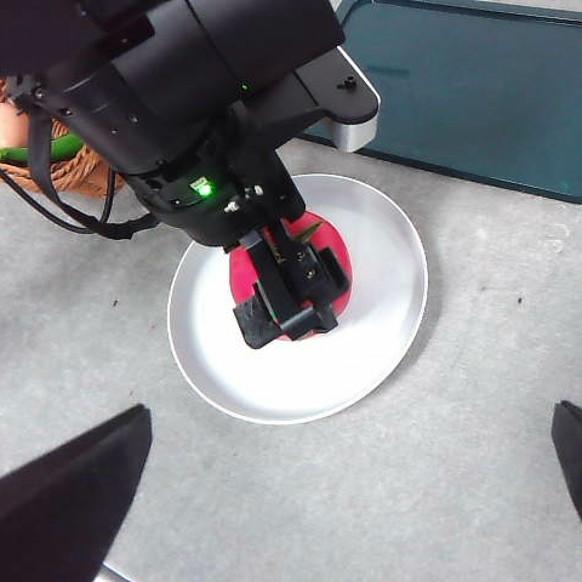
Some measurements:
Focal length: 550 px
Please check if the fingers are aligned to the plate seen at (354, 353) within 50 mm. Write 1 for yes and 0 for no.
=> 0
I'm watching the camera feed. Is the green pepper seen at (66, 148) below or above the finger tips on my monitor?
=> Above
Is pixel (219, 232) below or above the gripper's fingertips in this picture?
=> Above
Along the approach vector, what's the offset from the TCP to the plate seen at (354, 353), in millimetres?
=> 215 mm
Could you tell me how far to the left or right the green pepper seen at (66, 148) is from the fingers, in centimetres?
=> Left by 23.9 cm
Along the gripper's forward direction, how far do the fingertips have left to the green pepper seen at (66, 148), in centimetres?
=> 36.7 cm
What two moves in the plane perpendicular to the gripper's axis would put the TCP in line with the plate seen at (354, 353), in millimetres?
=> Right by 2 mm, down by 97 mm
